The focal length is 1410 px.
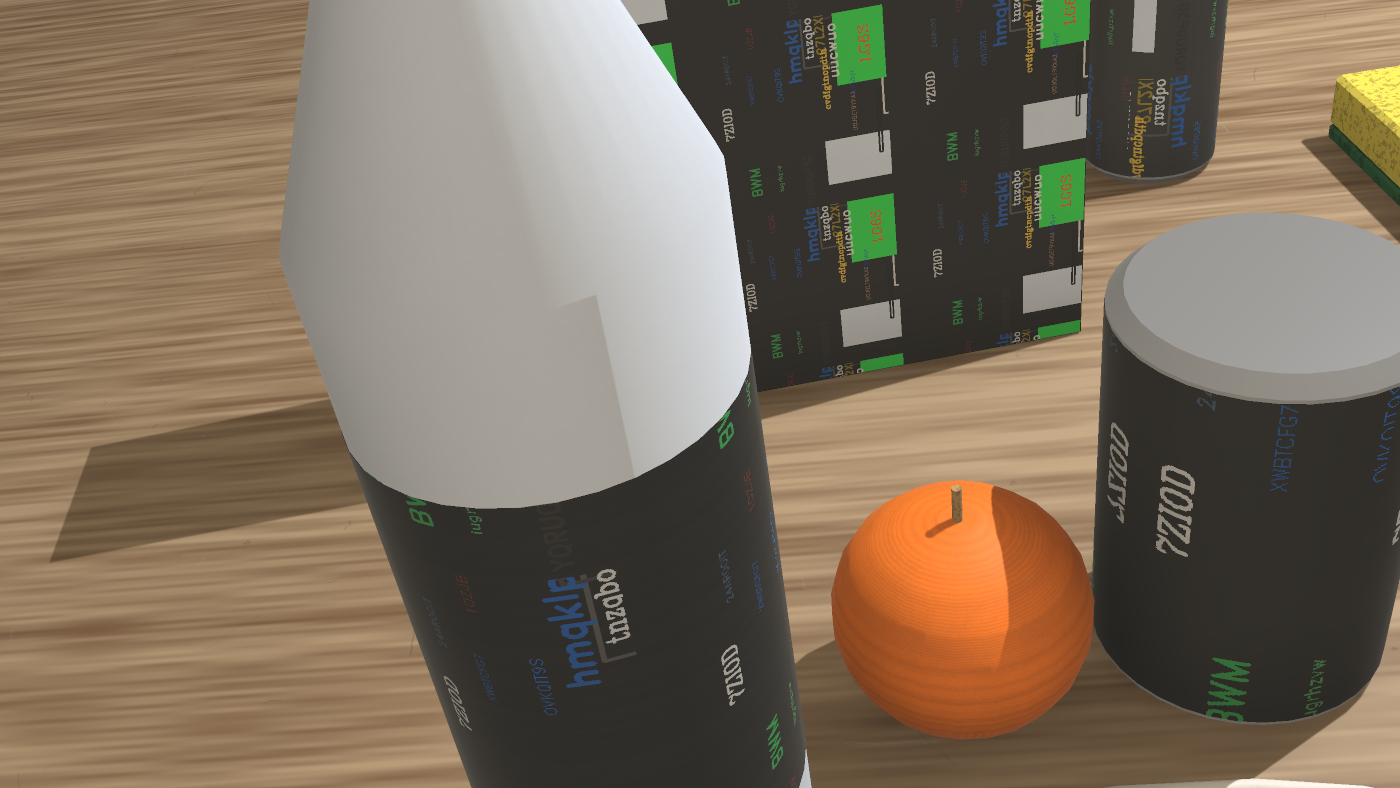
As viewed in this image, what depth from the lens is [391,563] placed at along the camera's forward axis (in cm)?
26.0

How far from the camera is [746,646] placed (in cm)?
26.9

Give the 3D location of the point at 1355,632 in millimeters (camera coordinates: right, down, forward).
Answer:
(157, 57, 336)

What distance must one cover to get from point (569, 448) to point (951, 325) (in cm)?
29.0

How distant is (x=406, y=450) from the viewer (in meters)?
0.23

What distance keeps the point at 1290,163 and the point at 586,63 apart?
0.45m

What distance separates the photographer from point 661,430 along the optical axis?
0.750ft

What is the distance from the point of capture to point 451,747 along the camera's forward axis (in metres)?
0.39

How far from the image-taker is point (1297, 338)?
0.987 feet

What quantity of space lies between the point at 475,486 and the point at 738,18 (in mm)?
232

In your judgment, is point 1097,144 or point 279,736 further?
point 1097,144

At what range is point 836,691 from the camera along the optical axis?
0.38 meters

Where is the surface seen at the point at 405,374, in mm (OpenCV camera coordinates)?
(-45, -3, 215)

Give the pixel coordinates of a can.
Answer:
(1250, 465)

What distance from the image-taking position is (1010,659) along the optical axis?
32.8cm

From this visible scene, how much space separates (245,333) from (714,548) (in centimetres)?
38.0

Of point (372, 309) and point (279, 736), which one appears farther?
point (279, 736)

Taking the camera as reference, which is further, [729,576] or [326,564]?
[326,564]
